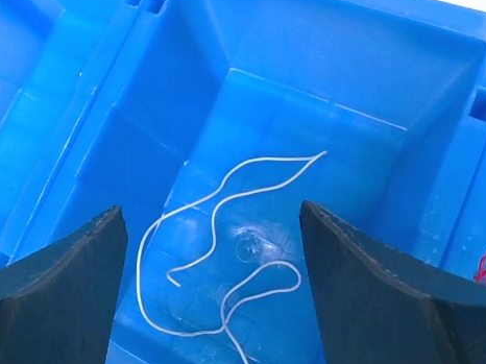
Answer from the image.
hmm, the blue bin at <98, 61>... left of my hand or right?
left

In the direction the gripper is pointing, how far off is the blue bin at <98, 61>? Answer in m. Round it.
0.07

